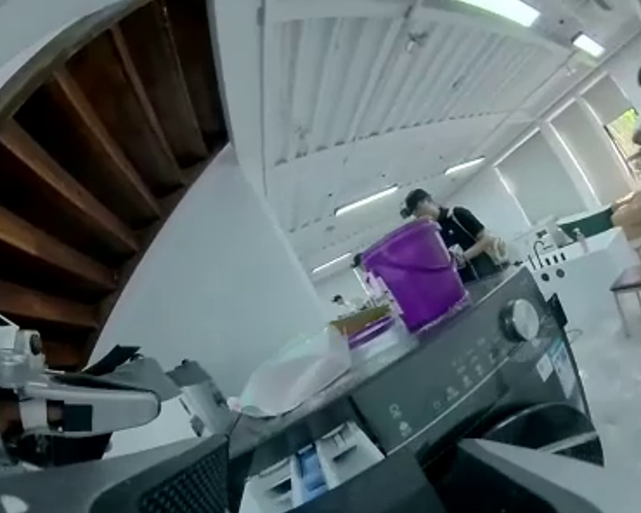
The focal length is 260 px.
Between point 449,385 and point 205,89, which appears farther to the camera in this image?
point 205,89

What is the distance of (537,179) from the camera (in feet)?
14.385

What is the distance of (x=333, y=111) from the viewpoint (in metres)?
2.431

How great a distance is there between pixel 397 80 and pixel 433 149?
1.999m

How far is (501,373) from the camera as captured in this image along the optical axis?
0.970 ft

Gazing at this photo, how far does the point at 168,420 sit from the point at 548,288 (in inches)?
130.82

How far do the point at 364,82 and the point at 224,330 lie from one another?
7.716ft

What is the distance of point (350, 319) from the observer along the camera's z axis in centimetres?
125.3

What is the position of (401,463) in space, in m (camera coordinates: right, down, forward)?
(0.047, 0.122, 0.121)

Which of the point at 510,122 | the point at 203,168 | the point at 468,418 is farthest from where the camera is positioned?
the point at 510,122

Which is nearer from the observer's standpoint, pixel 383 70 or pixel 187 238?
pixel 187 238

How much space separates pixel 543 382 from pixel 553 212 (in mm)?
5899

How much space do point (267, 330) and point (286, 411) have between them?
1409mm

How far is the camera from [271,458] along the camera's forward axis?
24.9 cm

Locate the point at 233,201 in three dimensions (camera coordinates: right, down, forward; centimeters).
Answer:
(-63.0, -40.5, 189.9)

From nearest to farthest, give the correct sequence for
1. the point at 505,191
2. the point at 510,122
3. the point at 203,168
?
the point at 203,168 < the point at 510,122 < the point at 505,191

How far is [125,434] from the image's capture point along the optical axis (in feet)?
1.137

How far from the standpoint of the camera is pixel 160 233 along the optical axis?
1660mm

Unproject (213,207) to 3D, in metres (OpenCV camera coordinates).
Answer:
(-0.749, -0.363, 1.837)

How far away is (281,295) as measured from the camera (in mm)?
1764

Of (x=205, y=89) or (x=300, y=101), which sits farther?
(x=300, y=101)

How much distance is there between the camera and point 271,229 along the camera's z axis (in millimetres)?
1922

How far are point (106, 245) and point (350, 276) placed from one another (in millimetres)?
4658
